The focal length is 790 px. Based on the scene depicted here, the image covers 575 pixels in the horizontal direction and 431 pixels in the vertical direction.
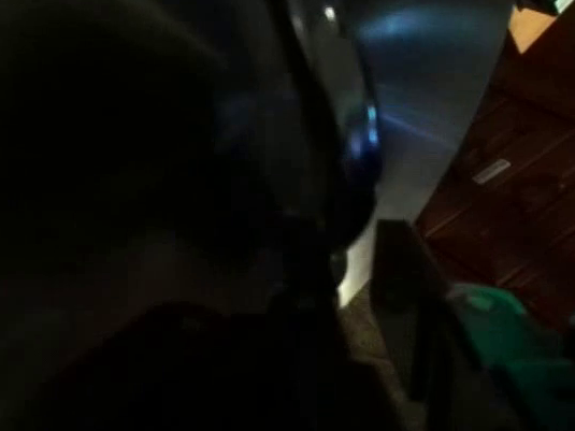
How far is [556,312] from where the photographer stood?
1.263 m

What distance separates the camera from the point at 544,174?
151.9 cm

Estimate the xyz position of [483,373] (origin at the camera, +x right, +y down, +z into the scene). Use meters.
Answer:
(0.026, 0.021, 0.109)

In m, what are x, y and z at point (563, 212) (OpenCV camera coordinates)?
(0.472, -0.007, 1.423)

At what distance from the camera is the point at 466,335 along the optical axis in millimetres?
122

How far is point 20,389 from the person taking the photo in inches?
6.81

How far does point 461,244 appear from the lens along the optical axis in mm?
1464

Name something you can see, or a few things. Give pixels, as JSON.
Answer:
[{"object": "glossy handle", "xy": [342, 78]}]

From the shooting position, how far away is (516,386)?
103 millimetres

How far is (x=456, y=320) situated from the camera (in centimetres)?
12.7

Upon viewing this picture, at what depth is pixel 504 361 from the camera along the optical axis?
0.110 meters
